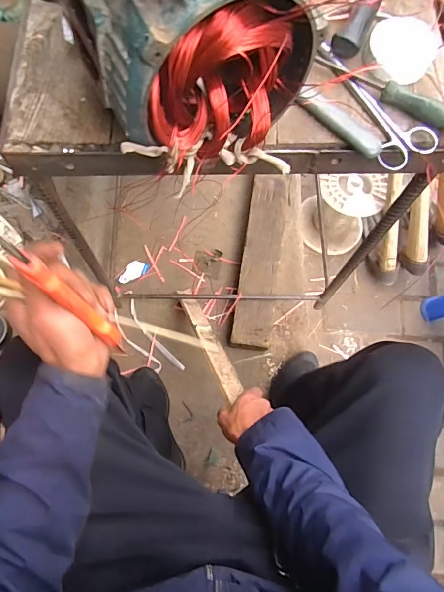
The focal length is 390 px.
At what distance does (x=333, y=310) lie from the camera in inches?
49.30

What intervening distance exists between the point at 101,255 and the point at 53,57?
532mm

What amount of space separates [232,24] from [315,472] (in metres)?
0.446

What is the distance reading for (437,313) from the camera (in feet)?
4.020

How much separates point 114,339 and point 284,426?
27.2 centimetres

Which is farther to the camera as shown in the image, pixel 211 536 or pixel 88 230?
pixel 88 230

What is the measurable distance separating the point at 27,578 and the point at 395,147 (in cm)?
54.9

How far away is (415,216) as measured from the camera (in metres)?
1.129

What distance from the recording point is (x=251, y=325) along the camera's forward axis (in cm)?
95.1

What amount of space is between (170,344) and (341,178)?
67.6 centimetres

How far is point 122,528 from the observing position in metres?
0.459

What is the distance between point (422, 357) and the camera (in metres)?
0.502

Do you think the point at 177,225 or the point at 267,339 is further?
the point at 177,225

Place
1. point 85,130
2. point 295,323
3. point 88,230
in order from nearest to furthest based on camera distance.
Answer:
point 85,130 < point 88,230 < point 295,323

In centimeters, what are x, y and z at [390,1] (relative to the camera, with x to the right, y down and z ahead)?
(21.8, -38.1, 52.3)

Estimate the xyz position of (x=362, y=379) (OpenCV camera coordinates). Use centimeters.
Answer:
(18.0, 10.8, 50.6)

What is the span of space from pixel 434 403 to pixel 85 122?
1.754ft

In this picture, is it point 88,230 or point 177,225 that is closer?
point 88,230

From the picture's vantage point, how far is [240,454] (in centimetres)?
54.3

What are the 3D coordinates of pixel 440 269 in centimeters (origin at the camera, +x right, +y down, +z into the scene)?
(73.4, -8.9, 134.6)

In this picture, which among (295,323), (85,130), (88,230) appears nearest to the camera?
(85,130)

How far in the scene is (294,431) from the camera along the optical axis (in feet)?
1.703

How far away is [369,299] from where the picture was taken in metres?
1.271
